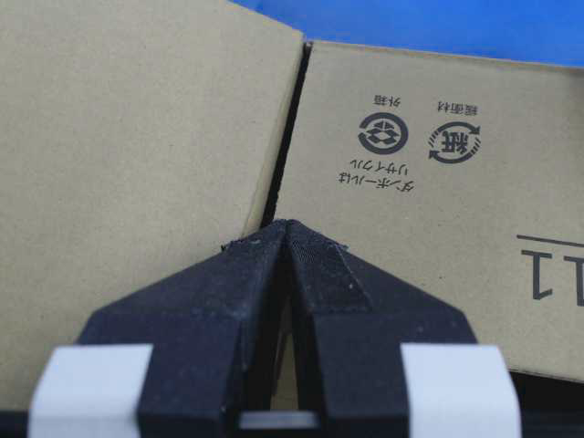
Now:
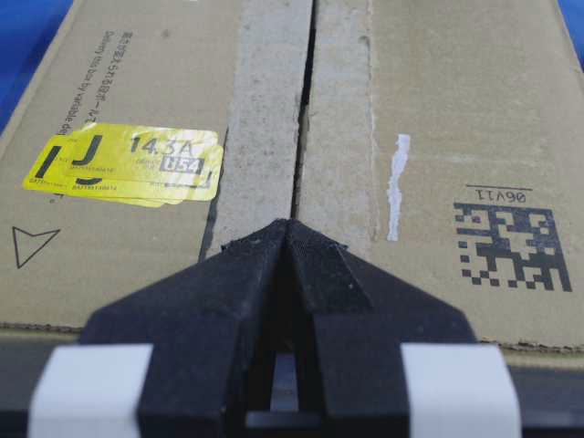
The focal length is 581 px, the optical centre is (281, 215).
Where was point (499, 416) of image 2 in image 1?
on the gripper
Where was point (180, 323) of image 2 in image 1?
on the gripper
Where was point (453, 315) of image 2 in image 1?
on the gripper
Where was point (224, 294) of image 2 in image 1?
on the gripper
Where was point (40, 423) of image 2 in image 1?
on the gripper
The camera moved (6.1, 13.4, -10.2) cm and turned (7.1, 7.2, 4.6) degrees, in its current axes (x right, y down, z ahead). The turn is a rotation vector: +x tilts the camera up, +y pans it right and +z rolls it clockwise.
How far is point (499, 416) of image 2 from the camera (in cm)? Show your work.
Match in image 1: it moves with the camera, so can't triangulate
Depth by eye ≈ 6.6 cm
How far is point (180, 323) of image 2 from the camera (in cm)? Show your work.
Match in image 1: it moves with the camera, so can't triangulate
Depth by eye ≈ 7.7 cm
